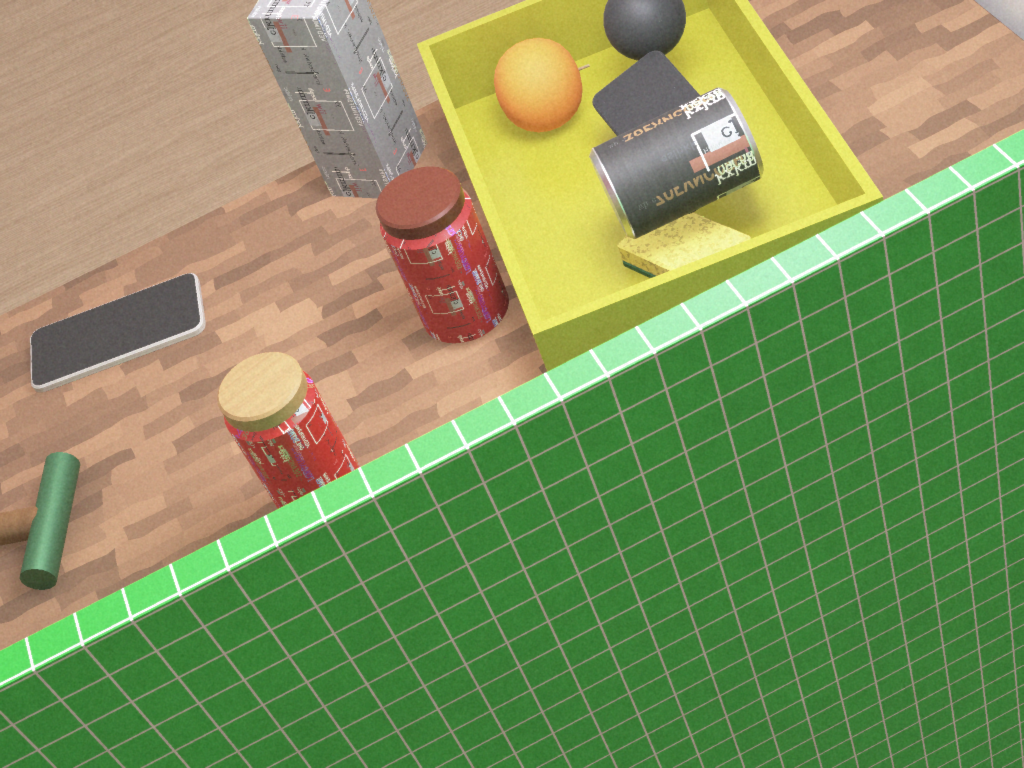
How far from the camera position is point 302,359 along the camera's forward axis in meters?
1.294

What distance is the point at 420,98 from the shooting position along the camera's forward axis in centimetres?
281.1

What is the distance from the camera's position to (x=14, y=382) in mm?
1370

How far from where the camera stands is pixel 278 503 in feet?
3.741

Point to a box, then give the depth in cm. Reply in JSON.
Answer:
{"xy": [341, 90], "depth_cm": 130.6}

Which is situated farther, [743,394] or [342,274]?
[342,274]

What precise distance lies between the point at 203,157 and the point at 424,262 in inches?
69.97

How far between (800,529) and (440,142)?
2.148 feet

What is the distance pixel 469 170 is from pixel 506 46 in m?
0.193

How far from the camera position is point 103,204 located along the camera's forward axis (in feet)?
9.380

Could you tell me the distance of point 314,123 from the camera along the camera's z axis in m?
1.349

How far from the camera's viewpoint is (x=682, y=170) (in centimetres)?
116.8

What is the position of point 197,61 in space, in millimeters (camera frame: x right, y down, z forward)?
(-590, -605, 3073)

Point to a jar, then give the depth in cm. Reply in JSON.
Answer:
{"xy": [283, 427], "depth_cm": 107.7}

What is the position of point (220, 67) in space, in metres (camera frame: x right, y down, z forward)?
(-0.541, -0.588, 3.039)

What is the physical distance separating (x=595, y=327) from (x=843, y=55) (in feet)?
1.246

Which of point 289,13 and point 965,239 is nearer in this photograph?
point 965,239

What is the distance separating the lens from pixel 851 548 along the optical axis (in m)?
0.909

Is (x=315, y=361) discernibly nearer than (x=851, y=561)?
No
